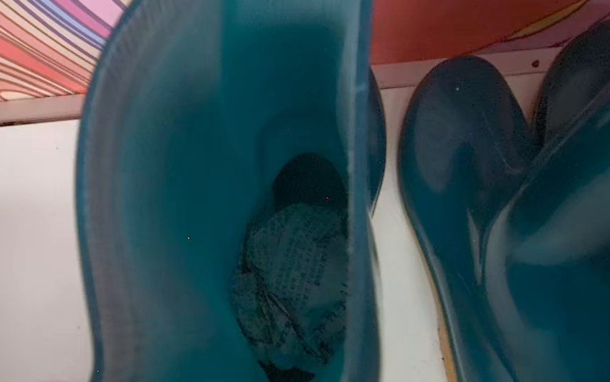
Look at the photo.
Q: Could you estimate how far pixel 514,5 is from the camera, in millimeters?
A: approx. 380 millimeters
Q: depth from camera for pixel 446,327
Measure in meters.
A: approx. 0.31 meters
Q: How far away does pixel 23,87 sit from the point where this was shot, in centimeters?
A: approx. 41 centimeters
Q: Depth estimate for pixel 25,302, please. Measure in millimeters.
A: approx. 339 millimeters
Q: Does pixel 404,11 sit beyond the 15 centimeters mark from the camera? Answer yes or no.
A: yes
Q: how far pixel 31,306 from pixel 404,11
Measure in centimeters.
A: approx. 36 centimeters
